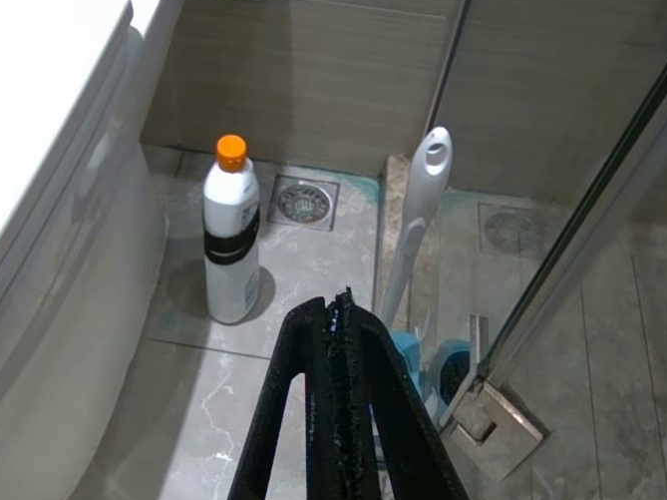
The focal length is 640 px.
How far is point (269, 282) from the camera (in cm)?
85.1
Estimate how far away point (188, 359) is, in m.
0.787
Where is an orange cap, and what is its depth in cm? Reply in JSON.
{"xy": [231, 146], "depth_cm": 64.0}
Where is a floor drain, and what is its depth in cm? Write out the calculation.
Pixel: (302, 206)
Edges: (273, 197), (333, 207)
Apparent size = sqrt((333 - 273)**2 + (207 - 197)**2) = 61 px
Real size ~ 8.8 cm
Distance from the camera = focal length * real size / apparent size = 640 * 8.8 / 61 = 92.3 cm
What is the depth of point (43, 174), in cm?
38.8
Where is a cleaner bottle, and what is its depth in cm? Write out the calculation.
Pixel: (231, 191)
Edges: (204, 229), (257, 229)
Apparent size = 257 - 204 = 53 px
Real size ~ 5.8 cm
Distance from the camera = focal length * real size / apparent size = 640 * 5.8 / 53 = 70.0 cm
